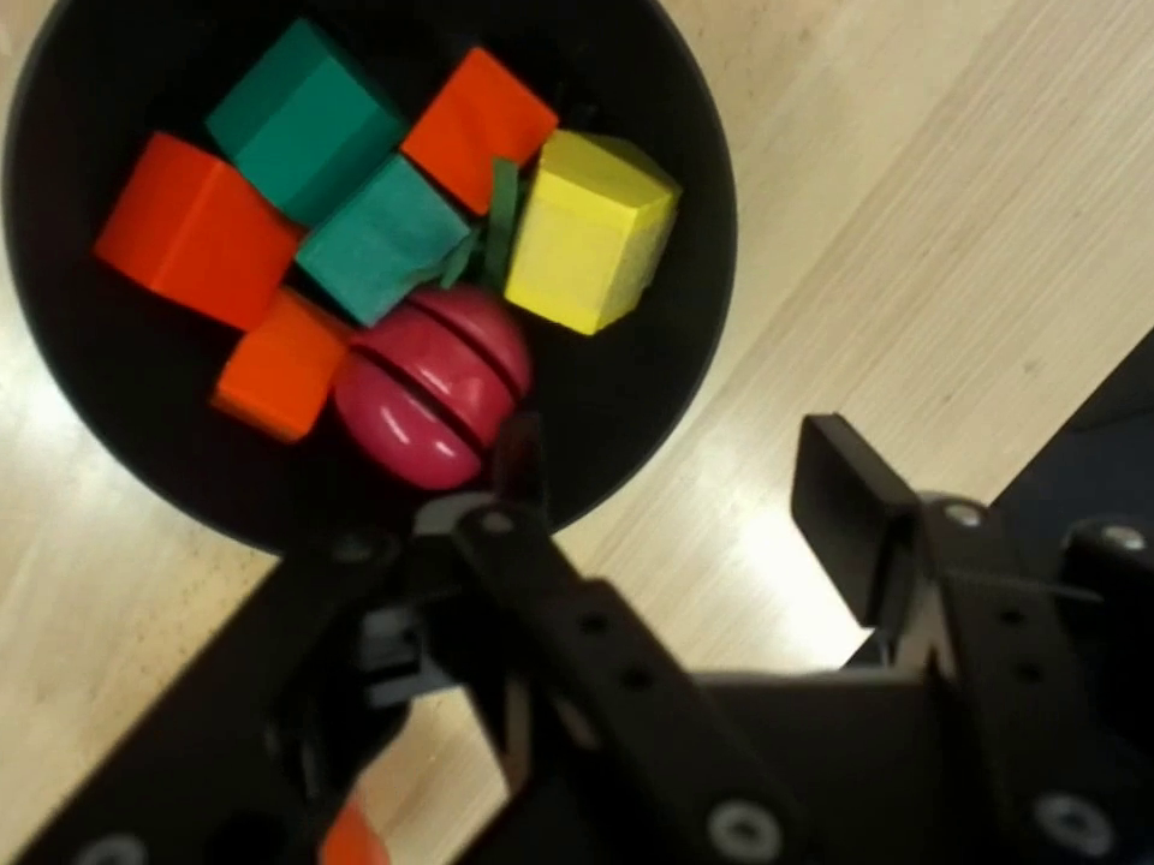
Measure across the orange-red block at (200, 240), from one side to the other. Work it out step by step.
Physical size ≈ 3.6 cm
Edge pixels: (171, 300), (236, 170)
Size in the image = √((236 − 171)² + (300 − 170)²) = 145 px
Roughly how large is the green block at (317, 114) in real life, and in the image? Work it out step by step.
Physical size ≈ 3.8 cm
Edge pixels: (252, 183), (360, 69)
Size in the image = √((360 − 252)² + (183 − 69)²) = 157 px
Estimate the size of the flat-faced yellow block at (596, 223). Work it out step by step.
Physical size ≈ 5.0 cm
Edge pixels: (567, 326), (621, 140)
Size in the image = √((621 − 567)² + (326 − 140)²) = 194 px
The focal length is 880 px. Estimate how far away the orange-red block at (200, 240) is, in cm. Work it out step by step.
Distance from the camera = focal length × physical size / size in the image = 880 × 3.6 / 145 = 21.8 cm
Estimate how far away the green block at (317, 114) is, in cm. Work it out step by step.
Distance from the camera = focal length × physical size / size in the image = 880 × 3.8 / 157 = 21.3 cm
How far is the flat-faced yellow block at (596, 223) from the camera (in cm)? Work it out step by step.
Distance from the camera = focal length × physical size / size in the image = 880 × 5.0 / 194 = 22.7 cm
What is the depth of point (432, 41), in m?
0.248
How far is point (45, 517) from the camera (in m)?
0.299
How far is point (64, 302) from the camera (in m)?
0.206
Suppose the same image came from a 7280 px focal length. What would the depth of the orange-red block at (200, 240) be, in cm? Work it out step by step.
Distance from the camera = focal length × physical size / size in the image = 7280 × 3.6 / 145 = 180.7 cm
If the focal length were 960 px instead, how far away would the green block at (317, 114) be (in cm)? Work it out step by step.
Distance from the camera = focal length × physical size / size in the image = 960 × 3.8 / 157 = 23.2 cm
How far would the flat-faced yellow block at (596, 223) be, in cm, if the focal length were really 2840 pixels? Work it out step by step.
Distance from the camera = focal length × physical size / size in the image = 2840 × 5.0 / 194 = 73.2 cm
